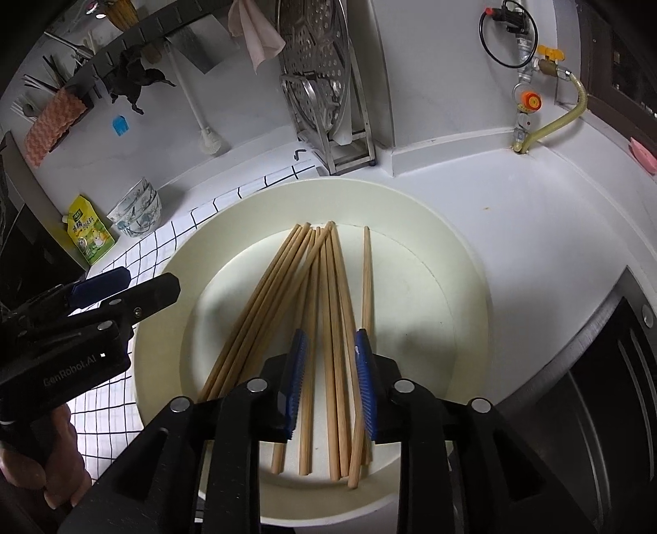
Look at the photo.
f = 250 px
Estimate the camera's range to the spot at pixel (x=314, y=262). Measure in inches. 10.0 inches
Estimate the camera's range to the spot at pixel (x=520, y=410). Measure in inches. 5.9 inches
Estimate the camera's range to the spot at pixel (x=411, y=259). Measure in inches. 9.2 inches
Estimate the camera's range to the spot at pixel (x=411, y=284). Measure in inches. 8.6 inches
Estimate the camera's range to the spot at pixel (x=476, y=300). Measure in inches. 5.8 inches
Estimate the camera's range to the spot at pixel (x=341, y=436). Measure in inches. 6.0 inches
